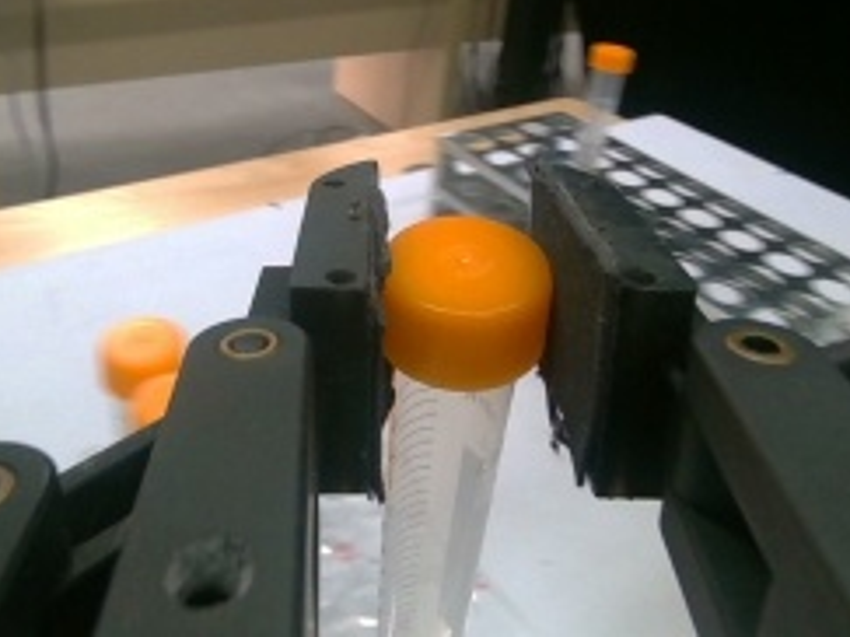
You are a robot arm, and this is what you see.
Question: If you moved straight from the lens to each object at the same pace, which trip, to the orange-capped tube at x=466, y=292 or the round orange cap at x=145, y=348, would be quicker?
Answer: the orange-capped tube

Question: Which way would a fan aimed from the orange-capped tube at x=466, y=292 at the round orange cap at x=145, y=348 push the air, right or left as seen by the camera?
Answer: left

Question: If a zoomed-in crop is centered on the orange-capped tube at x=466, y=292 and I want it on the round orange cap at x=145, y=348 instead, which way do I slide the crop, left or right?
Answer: left

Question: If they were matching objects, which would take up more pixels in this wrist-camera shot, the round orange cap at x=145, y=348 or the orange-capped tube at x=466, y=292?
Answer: the orange-capped tube

